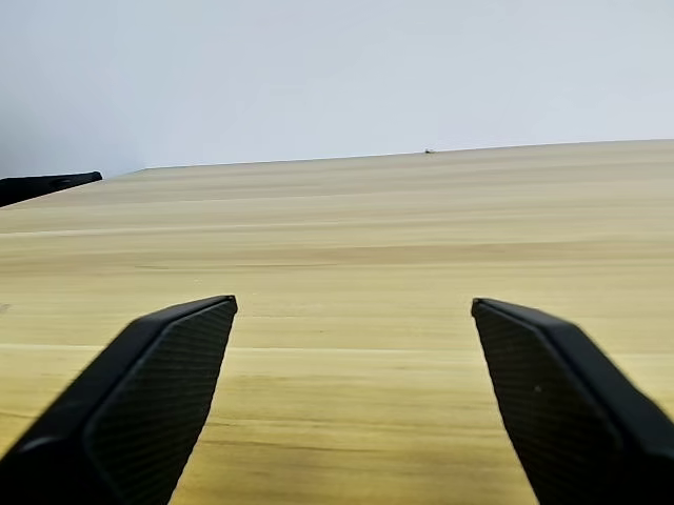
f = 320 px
(1) Can you tell if point column 585, row 350 is closer to the camera than point column 320, row 400?
Solution: Yes
(2) Does the gap between the lens and point column 556, row 84 exceed 37 cm?
Solution: Yes
(3) How far from the camera would you say point column 528, row 330 is? Answer in a sentence.
Solution: The camera is separated from point column 528, row 330 by 6.9 cm.
(4) Give the depth of point column 364, row 57 relative to the camera. Answer in a sentence.
Solution: From the look of it, point column 364, row 57 is 53.3 cm from the camera.
